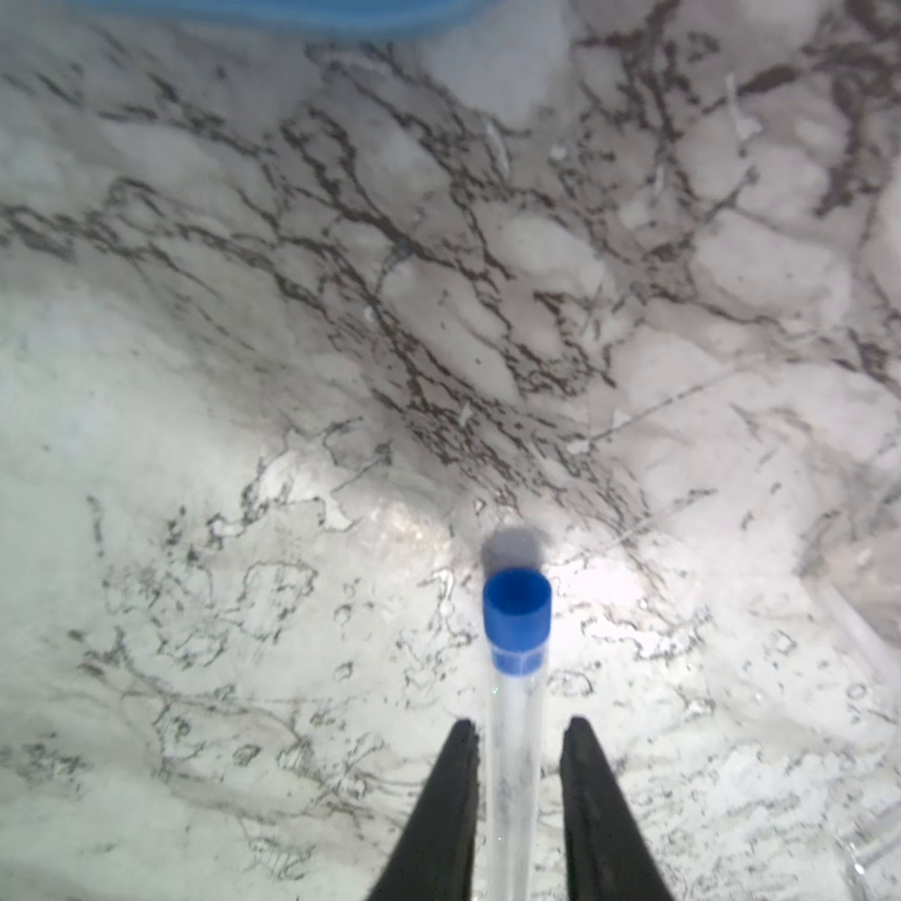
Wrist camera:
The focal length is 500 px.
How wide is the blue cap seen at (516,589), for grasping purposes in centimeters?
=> 1.5 cm
